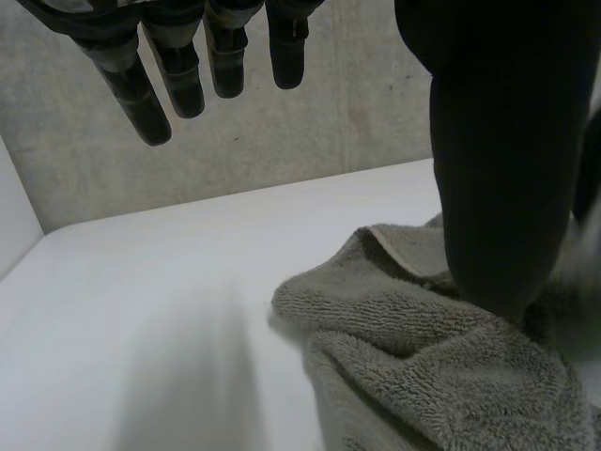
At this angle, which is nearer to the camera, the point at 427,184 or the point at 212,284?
the point at 212,284

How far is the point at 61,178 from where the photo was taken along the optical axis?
0.613 m

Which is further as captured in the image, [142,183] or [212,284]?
[142,183]

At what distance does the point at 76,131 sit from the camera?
1.948ft

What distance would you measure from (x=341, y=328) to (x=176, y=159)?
0.522 meters

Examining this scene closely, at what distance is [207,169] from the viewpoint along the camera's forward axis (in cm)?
67.2

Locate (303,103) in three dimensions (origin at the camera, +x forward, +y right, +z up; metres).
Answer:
(0.674, 0.004, 0.228)

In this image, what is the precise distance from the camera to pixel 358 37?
65.4cm

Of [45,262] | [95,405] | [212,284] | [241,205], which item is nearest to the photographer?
[95,405]

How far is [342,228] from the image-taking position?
0.508 m

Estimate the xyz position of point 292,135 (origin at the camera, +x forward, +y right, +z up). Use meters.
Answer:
(0.690, -0.017, 0.174)

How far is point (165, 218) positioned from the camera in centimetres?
61.6

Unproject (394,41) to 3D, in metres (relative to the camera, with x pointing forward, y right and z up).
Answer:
(0.674, 0.172, 0.344)

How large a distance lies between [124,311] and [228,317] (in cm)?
11.5

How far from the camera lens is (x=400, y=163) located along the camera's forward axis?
0.763m

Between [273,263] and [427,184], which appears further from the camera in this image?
[427,184]

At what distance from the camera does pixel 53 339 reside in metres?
0.346

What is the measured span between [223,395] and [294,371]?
54 mm

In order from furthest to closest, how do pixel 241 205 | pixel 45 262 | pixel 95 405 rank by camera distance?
1. pixel 241 205
2. pixel 45 262
3. pixel 95 405

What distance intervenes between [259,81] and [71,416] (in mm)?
552

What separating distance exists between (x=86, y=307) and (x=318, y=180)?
1.485 ft

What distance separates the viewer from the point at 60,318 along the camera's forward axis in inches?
14.81

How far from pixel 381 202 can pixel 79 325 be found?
1.430ft
